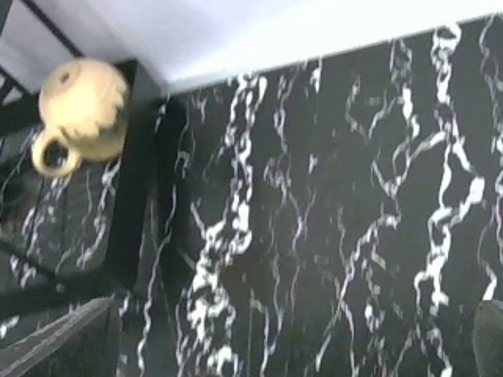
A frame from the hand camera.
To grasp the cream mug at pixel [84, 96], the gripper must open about 89 mm.
